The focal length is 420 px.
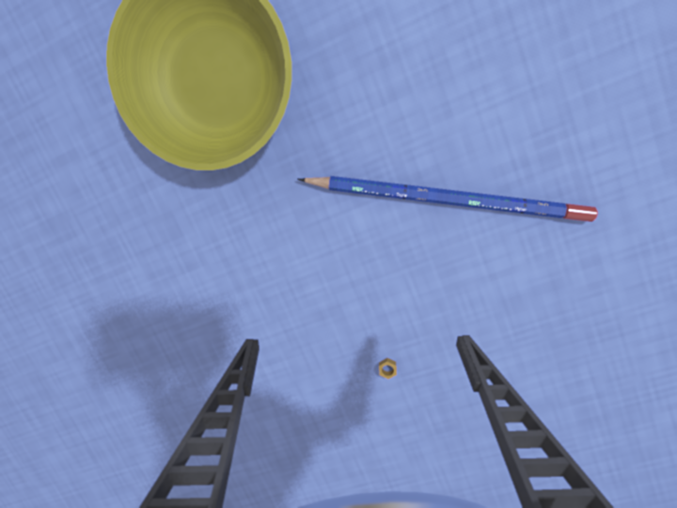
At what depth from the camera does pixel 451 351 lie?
23.0 cm

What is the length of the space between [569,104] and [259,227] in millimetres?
162

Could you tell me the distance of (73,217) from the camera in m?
0.240

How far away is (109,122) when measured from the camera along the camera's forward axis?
0.734ft

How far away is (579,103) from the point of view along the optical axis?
0.192 metres

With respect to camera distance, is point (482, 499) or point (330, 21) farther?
point (482, 499)

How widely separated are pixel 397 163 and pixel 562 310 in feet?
0.377

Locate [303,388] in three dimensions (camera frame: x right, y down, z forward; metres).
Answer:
(-0.021, 0.080, 0.248)

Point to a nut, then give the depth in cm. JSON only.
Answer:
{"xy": [385, 373], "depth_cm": 23.6}

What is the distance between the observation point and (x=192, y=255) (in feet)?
0.776

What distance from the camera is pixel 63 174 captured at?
235 millimetres

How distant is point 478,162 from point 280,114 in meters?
0.097

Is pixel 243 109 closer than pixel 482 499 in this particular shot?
Yes

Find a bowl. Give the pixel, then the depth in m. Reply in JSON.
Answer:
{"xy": [199, 77], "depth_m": 0.208}

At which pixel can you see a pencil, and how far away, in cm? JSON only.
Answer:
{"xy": [456, 198], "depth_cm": 20.3}

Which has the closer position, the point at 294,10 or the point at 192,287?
the point at 294,10

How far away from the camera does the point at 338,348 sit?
23.9 centimetres

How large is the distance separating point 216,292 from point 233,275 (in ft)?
0.050

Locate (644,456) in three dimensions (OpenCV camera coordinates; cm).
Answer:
(16.9, 11.2, 23.1)

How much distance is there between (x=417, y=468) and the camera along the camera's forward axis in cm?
25.2
